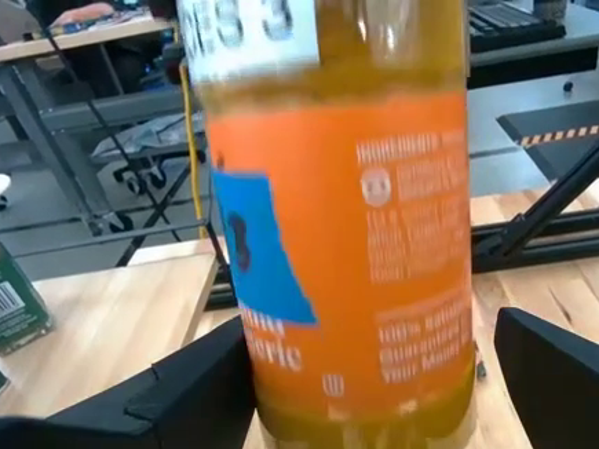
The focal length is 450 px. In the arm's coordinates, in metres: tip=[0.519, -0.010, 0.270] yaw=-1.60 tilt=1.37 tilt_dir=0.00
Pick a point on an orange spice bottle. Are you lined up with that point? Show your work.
Orange spice bottle: pixel (357, 236)
Going straight down, the gripper lands: below the picture
Error right in the picture ~ -0.001 m
Error up in the picture ~ -0.024 m (measured in the arm's xy plane; from this camera angle, the point appears above the landing spot)
Picture right, in the arm's axes = (cos(yaw), sin(yaw)) = (cos(-1.60), sin(-1.60)) = (-0.029, -1.000)
Picture up, in the arm's axes = (-sin(yaw), cos(yaw)) = (1.000, -0.029)
Move = error right * picture right + error up * picture up = -0.001 * (-0.029, -1.000) + (-0.024) * (1.000, -0.029) = (-0.024, 0.002) m
Target = tip + move = (0.519, -0.010) + (-0.024, 0.002) = (0.495, -0.008) m
Length of the move = sqrt((-0.024)**2 + 0.002**2) = 0.024 m
Lined up (within 0.02 m)? 0.024 >= 0.02, so no
